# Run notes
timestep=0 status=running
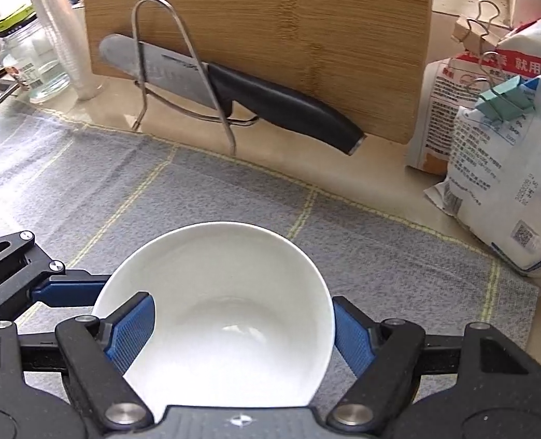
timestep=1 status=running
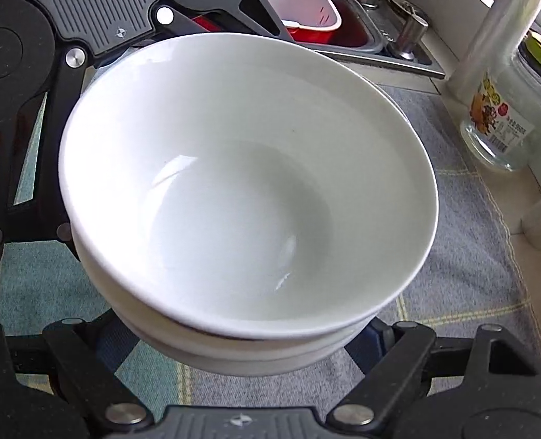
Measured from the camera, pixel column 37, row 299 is 8.2 inches away.
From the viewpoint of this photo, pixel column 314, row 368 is 9.0 inches away.
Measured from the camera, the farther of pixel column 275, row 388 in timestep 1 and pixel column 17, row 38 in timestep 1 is pixel column 275, row 388 in timestep 1.
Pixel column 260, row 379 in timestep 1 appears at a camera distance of 8.6 inches.
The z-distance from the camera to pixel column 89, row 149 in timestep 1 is 3.7 inches.
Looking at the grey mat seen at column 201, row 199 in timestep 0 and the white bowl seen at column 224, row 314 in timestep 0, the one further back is the grey mat.
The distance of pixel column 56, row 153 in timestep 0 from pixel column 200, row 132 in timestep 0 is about 7.3 inches.
